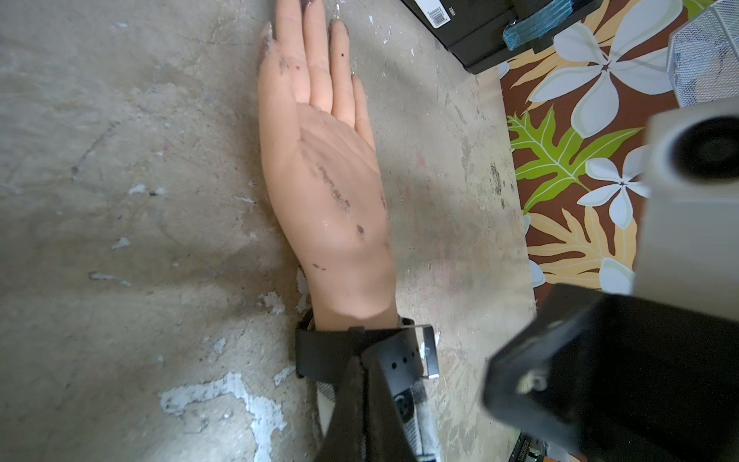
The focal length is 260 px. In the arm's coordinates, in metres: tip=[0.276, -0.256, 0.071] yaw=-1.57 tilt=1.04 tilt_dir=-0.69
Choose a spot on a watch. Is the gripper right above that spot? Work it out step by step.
Watch: at (320, 352)
Going straight down, the gripper lands at: (317, 361)
Error right in the picture: about 0.002 m
Error up in the picture: about 0.004 m
Picture right, in the arm's axes = (cos(yaw), sin(yaw)) = (cos(-1.57), sin(-1.57)) = (0.001, -1.000)
Picture up, in the arm's axes = (-sin(yaw), cos(yaw)) = (1.000, 0.001)
Move = error right * picture right + error up * picture up = 0.002 * (0.001, -1.000) + 0.004 * (1.000, 0.001) = (0.004, -0.002) m
New position = tip + move = (0.276, -0.256) + (0.004, -0.002) = (0.280, -0.258) m
Length of the move = sqrt(0.004^2 + (-0.002)^2) = 0.004 m
Lined up (within 0.02 m)? 0.004 < 0.02, so yes
